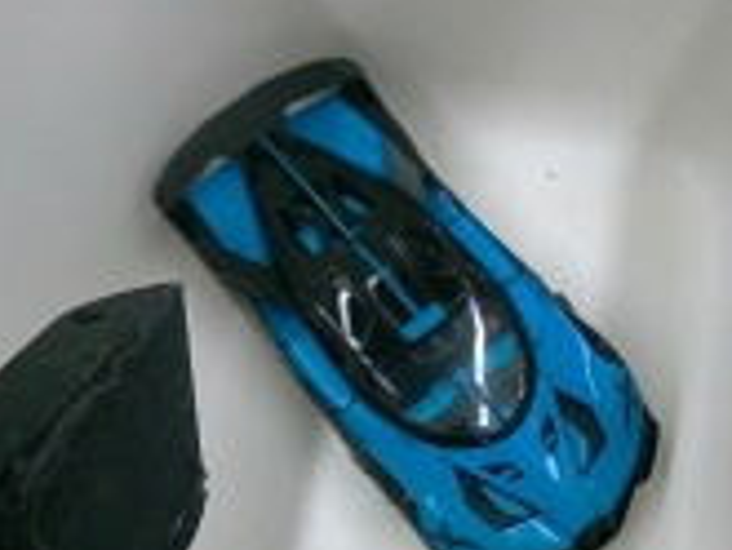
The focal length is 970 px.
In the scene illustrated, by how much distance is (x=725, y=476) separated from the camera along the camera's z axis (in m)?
0.232

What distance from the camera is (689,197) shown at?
0.264m

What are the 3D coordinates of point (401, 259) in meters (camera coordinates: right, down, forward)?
(0.009, -0.004, 0.242)

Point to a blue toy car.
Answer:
(414, 365)

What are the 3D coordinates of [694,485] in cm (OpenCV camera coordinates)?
(8.6, 5.5, 24.0)

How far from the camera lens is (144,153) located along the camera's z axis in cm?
25.6

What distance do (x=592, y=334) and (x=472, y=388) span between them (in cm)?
3.2

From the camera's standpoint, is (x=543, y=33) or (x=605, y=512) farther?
(x=543, y=33)

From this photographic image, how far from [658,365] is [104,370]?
0.196 meters

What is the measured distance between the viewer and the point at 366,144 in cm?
26.1

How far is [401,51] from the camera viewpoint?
27.5 cm

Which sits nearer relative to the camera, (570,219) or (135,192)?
(135,192)

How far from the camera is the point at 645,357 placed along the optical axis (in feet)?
0.838

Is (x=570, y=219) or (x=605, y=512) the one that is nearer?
(x=605, y=512)

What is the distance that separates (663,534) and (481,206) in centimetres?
10.6

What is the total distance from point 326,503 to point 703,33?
0.156 m

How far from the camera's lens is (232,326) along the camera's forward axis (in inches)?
10.68

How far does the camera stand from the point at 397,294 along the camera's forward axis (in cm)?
23.8
